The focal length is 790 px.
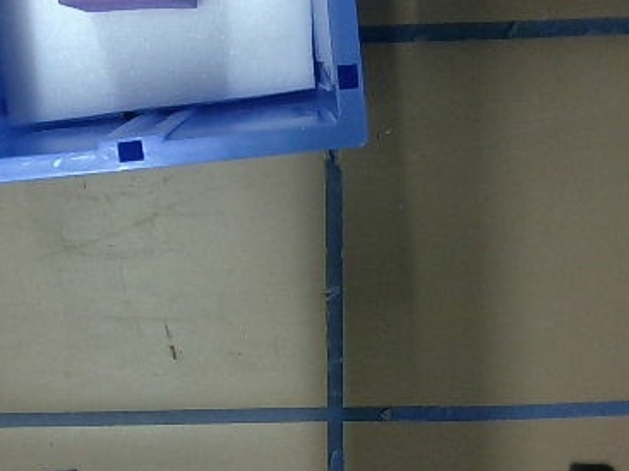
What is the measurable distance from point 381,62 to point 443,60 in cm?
3.6

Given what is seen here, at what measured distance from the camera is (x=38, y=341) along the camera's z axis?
499 mm

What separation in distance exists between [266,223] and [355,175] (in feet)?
0.20

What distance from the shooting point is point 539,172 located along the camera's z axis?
0.48 meters

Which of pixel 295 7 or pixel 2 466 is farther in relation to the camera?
pixel 2 466

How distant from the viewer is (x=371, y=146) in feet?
1.55

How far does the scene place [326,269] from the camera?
0.49 meters

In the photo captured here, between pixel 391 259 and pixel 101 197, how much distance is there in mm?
181

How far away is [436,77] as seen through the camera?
0.47 metres

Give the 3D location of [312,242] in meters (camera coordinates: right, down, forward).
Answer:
(-0.001, 0.004, 0.487)

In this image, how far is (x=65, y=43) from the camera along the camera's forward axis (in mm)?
427

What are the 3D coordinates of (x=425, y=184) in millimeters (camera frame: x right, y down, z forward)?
(66, -31, 481)

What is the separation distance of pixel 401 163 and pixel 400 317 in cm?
9.7

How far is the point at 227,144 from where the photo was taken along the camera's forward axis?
33.2 centimetres

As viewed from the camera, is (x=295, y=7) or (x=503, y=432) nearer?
(x=295, y=7)

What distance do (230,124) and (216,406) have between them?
0.721 ft

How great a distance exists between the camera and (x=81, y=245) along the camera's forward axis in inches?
19.06

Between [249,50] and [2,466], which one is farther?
[2,466]

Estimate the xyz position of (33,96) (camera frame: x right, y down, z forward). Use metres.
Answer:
(-0.157, -0.078, 0.432)

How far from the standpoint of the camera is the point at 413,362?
0.51 meters

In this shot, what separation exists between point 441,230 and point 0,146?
258mm
